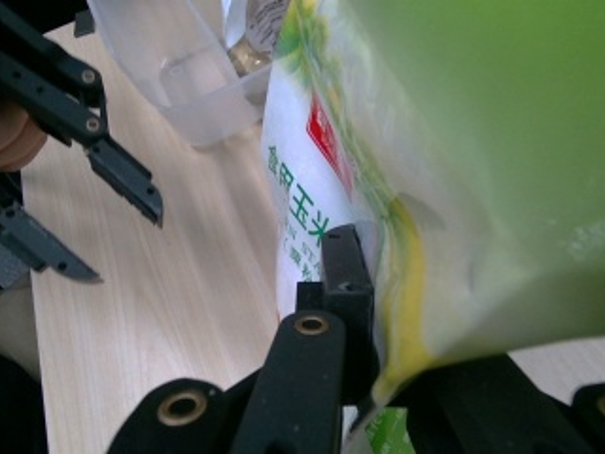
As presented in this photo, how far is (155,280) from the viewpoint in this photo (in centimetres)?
27.4

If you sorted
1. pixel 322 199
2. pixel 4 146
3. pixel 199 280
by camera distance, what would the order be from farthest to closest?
pixel 199 280 → pixel 4 146 → pixel 322 199

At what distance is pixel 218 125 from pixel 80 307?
156 millimetres

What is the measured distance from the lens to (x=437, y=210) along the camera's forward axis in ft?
0.202

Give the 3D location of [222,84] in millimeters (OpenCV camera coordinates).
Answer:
(-70, -125, 361)

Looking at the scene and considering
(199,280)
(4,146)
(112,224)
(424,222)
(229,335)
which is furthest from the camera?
(112,224)

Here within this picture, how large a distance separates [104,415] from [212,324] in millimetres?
76

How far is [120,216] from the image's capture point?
0.307 metres

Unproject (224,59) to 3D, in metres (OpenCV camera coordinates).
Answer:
(-0.071, -0.153, 0.377)

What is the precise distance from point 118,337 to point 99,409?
0.041m

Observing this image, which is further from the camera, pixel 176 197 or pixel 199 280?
pixel 176 197

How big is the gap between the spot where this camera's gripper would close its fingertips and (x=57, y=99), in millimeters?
143

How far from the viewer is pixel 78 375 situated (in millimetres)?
250

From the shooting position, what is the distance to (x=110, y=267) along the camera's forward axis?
0.285 metres

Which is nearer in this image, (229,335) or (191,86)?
(229,335)

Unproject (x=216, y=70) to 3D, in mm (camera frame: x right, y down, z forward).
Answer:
(-77, -140, 371)

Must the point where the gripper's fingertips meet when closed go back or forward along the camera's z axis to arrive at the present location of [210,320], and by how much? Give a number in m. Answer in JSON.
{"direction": "forward", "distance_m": 0.140}

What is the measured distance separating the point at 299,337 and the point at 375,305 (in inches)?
0.73

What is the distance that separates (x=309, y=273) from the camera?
5.59 inches

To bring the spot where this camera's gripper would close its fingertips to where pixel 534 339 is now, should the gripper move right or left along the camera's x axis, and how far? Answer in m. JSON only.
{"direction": "right", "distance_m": 0.018}

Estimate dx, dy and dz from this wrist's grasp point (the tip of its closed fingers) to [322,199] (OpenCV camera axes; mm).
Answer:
(-6, -15, 15)

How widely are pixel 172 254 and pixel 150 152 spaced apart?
10.2 cm

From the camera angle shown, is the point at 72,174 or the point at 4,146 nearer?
the point at 4,146

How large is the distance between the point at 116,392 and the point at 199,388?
0.704 feet

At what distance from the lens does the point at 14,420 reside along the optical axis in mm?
317

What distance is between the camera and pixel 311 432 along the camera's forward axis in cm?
5.0

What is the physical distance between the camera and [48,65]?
178 millimetres
